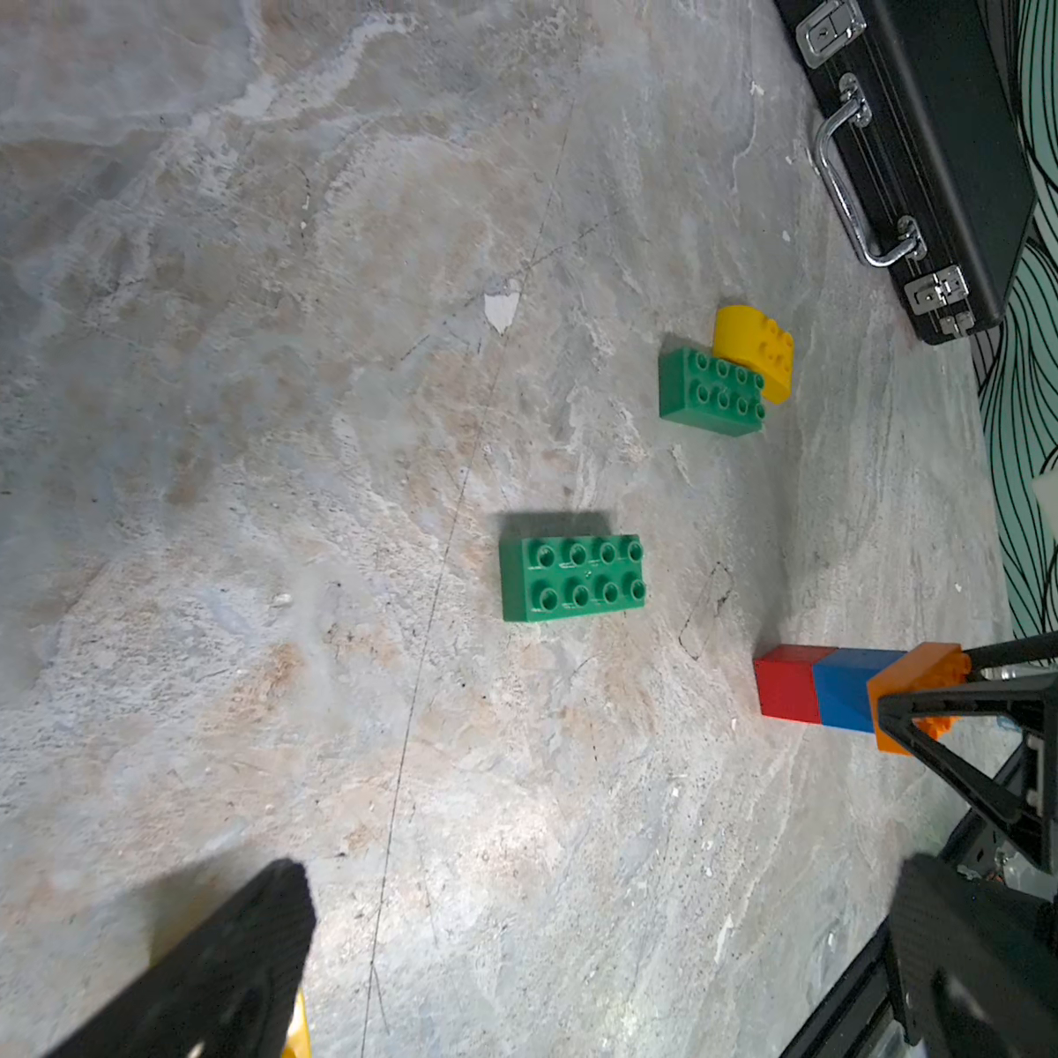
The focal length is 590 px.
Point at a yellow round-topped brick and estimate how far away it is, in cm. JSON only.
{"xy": [749, 339], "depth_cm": 34.6}
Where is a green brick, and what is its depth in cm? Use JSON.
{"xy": [579, 575], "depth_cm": 25.4}
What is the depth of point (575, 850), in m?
0.264
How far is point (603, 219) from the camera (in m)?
0.303
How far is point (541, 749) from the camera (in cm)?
25.8
